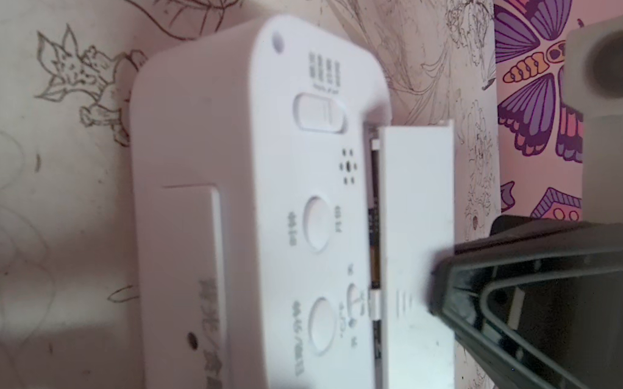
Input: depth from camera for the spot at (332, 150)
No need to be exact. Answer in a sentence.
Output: The distance between the lens and the spot at (332, 150) is 4 inches.
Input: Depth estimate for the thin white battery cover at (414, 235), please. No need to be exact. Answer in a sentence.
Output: The camera sees the thin white battery cover at (414, 235) at a depth of 5 inches.
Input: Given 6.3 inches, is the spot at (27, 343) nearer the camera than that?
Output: yes
